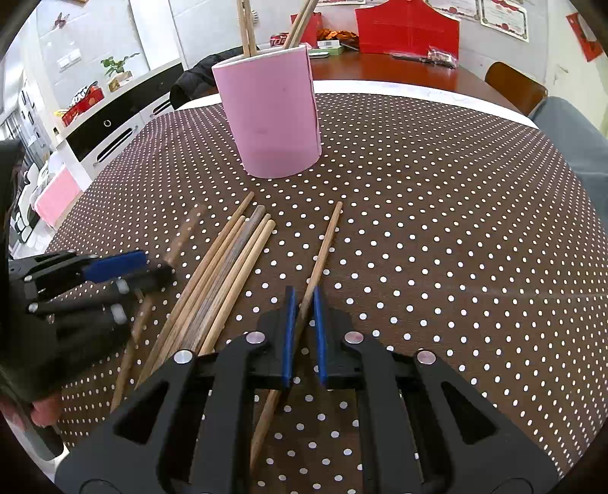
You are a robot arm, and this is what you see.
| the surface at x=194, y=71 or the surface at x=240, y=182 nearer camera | surface at x=240, y=182 |
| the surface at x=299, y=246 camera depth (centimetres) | 15.1 |
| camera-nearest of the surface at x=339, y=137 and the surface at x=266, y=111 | surface at x=266, y=111 |
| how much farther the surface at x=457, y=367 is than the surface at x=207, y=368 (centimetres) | 2.3 |
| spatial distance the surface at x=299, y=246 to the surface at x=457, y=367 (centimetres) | 12.1 |
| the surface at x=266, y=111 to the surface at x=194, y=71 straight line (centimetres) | 73.6 |
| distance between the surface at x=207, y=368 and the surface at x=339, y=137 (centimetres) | 23.4 |
